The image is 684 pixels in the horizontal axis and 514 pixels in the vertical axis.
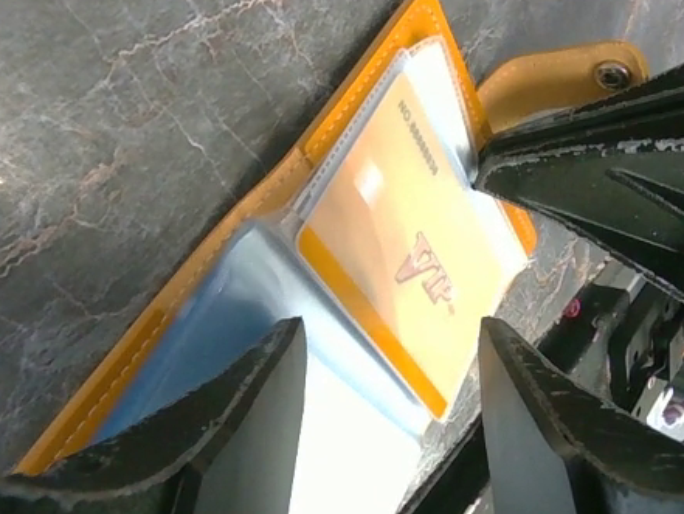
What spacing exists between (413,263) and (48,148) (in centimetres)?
9.2

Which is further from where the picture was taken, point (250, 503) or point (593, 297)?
point (593, 297)

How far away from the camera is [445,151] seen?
17.9 centimetres

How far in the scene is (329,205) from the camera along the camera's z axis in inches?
5.89

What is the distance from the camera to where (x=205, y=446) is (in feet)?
0.267

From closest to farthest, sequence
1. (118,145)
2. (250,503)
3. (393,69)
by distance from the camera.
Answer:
(250,503), (118,145), (393,69)

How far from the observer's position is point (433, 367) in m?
0.189

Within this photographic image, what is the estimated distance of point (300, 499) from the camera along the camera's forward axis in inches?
6.39

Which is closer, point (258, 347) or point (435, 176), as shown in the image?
point (258, 347)

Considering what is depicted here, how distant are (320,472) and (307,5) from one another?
0.109 m

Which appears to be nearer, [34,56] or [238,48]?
[34,56]

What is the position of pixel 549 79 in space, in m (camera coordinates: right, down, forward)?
(0.060, -0.051, 0.188)

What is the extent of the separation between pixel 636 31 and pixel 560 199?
127mm

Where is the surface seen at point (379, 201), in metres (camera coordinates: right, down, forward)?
(0.009, -0.013, 0.162)

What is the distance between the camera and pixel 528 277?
24.1 centimetres

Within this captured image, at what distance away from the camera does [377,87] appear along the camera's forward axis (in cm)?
15.7

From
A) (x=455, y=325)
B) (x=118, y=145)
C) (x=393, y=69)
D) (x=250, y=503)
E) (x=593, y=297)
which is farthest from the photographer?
(x=593, y=297)

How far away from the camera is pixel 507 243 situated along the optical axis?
0.214m

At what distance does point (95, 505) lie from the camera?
0.047 metres

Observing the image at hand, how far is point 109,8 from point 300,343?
0.070 m

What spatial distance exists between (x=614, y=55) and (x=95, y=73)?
0.137 metres

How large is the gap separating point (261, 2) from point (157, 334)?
7.0 cm

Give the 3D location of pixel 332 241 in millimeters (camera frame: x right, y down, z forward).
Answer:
(-2, -3, 152)
